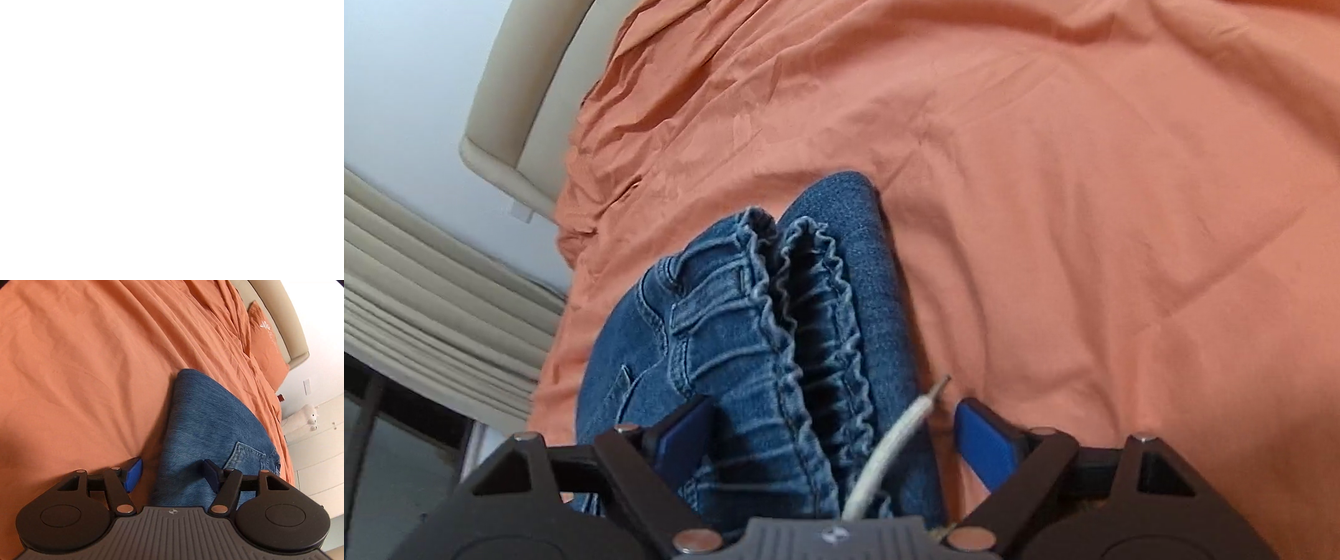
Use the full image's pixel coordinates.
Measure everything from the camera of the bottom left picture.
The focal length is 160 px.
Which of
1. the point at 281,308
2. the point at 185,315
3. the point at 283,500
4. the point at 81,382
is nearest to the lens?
the point at 283,500

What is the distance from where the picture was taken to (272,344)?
31.97 inches

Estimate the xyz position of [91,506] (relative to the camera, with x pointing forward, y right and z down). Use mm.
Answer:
(56, -35, 36)

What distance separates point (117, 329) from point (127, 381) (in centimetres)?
6.7

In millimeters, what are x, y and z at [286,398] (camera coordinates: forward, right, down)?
(1596, 1412, -307)

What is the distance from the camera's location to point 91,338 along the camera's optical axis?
126 millimetres

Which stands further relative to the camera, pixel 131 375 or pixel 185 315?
pixel 185 315

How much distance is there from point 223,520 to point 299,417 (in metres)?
2.00

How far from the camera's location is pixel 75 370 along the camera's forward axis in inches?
4.32

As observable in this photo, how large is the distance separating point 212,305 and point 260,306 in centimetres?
60.7

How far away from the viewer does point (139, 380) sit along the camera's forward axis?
0.16 m

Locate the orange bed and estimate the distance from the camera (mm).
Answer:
(85, 365), 117 mm

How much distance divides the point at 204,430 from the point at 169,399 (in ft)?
0.18

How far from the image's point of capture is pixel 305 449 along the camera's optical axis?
5.612ft

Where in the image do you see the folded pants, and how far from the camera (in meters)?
(206,435), 0.162 meters

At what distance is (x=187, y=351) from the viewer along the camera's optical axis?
9.15 inches

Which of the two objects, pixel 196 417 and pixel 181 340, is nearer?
pixel 196 417

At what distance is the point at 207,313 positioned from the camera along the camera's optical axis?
1.553ft

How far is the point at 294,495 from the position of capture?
5.7 cm
